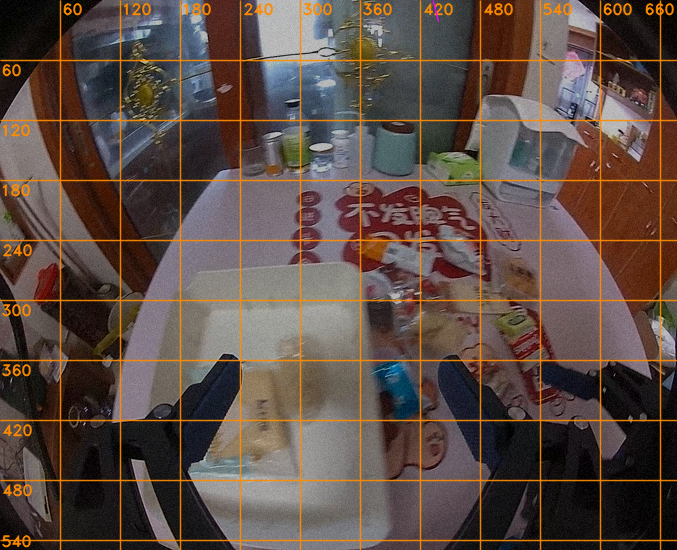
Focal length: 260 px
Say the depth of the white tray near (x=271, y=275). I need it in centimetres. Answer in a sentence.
It's about 33cm away.
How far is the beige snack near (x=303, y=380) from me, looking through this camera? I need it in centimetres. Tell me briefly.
Maybe 28cm.
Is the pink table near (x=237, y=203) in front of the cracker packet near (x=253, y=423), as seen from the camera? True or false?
false
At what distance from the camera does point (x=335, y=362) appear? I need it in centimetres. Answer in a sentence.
The depth is 33cm.
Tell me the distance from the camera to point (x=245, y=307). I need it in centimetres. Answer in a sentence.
I'd estimate 37cm.
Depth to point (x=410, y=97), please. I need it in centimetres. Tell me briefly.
Approximately 56cm.
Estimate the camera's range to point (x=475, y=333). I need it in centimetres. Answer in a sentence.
Point (x=475, y=333) sits about 36cm away.
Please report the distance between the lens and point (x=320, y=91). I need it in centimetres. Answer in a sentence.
It's roughly 55cm from the lens.
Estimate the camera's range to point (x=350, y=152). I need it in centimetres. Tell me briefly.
About 60cm from the camera.
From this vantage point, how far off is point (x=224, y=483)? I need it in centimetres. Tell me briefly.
Around 23cm.
